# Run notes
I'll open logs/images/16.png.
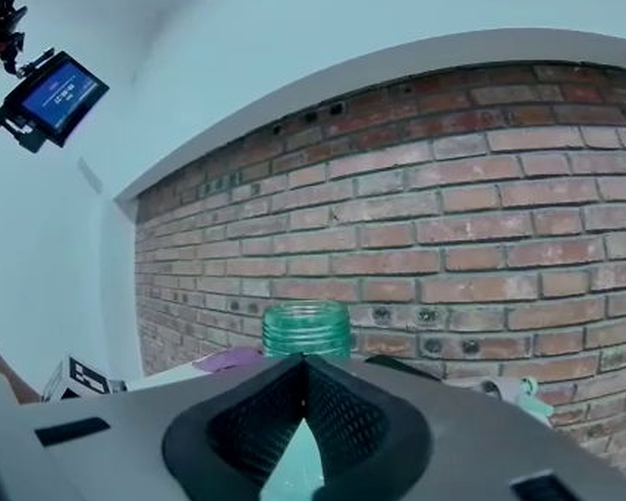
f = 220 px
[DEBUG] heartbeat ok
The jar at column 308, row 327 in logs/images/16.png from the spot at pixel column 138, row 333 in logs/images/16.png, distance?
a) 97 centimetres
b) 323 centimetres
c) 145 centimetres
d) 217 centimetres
c) 145 centimetres

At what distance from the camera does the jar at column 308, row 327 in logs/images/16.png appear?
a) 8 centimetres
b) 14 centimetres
b) 14 centimetres

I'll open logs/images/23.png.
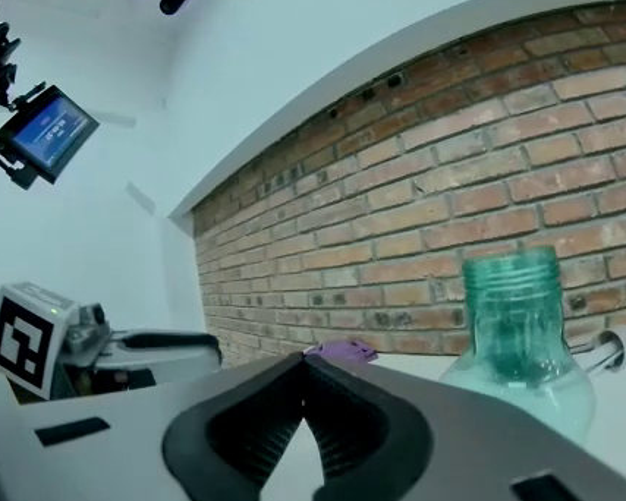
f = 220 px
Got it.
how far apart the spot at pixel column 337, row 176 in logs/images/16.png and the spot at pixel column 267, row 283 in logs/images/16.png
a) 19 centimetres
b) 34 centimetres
b) 34 centimetres

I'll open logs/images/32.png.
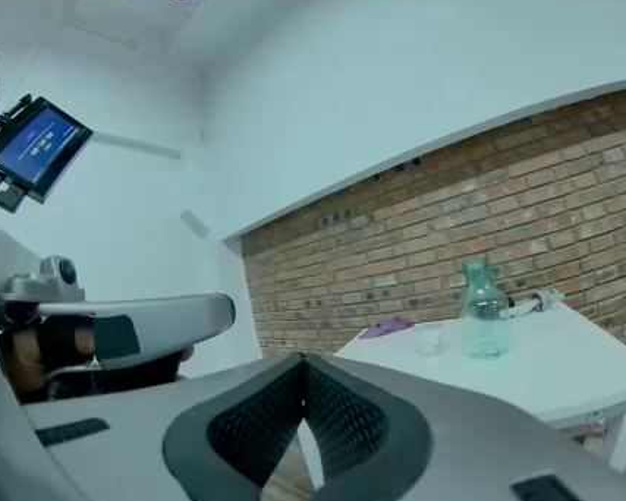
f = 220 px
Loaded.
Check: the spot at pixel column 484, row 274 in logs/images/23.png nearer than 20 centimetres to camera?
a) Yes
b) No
a) Yes

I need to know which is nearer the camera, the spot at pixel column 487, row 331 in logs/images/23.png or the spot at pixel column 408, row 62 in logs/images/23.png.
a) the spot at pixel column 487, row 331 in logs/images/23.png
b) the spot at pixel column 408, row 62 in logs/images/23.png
a) the spot at pixel column 487, row 331 in logs/images/23.png

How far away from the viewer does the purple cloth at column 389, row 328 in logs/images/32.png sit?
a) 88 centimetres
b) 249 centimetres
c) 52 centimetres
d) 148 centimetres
a) 88 centimetres

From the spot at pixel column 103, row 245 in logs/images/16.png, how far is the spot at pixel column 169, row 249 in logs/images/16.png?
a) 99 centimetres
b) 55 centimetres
b) 55 centimetres

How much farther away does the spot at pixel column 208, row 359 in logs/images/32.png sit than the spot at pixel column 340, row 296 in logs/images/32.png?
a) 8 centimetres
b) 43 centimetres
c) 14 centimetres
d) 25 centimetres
d) 25 centimetres

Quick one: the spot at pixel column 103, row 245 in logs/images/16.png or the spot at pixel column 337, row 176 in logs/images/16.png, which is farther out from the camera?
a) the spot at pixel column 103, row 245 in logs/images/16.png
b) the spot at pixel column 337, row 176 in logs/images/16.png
a) the spot at pixel column 103, row 245 in logs/images/16.png

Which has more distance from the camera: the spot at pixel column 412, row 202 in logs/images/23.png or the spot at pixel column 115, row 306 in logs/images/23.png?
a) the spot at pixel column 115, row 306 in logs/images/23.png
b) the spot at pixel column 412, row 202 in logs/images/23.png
a) the spot at pixel column 115, row 306 in logs/images/23.png

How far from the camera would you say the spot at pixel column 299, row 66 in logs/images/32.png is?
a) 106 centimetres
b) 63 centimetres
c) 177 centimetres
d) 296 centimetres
a) 106 centimetres

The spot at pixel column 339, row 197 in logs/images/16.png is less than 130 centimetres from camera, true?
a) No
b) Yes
b) Yes

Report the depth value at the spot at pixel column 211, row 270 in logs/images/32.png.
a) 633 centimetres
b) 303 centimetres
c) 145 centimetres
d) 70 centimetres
c) 145 centimetres

